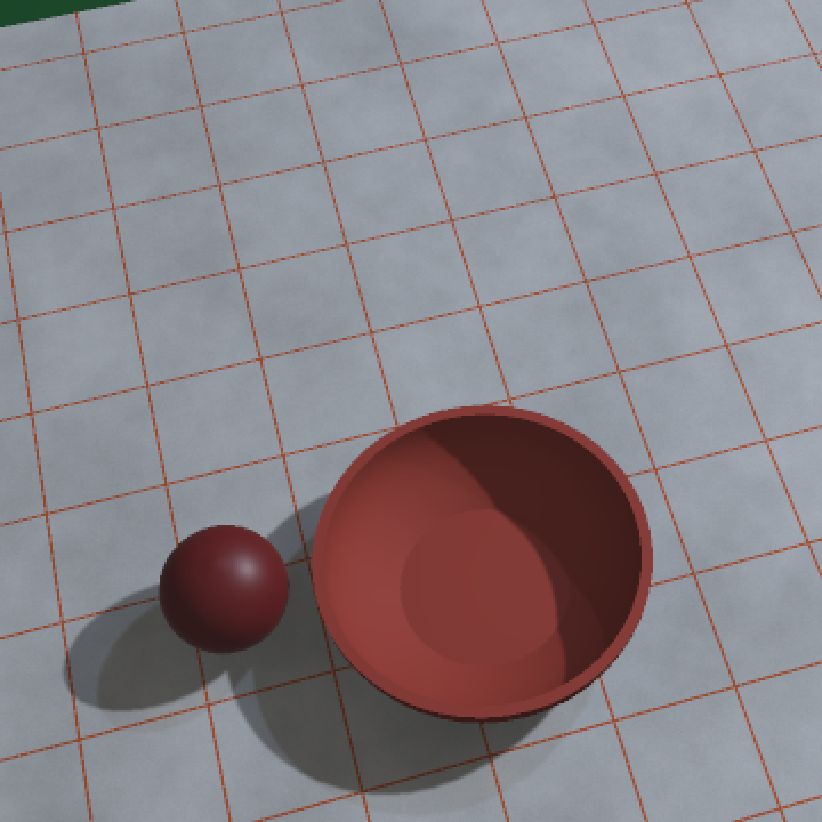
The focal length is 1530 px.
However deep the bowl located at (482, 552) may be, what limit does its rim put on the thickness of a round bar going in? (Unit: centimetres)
11.9 cm
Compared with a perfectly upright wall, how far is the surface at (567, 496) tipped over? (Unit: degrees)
53°
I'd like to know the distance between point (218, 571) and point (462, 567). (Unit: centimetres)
10.0 cm
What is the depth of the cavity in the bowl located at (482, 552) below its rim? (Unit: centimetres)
3.1 cm
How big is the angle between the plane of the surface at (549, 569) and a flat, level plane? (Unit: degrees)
0°
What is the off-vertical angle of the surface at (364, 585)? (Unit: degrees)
54°
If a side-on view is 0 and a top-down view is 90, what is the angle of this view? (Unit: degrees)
60°
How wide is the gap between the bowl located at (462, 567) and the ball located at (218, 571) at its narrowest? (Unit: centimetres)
1.1 cm
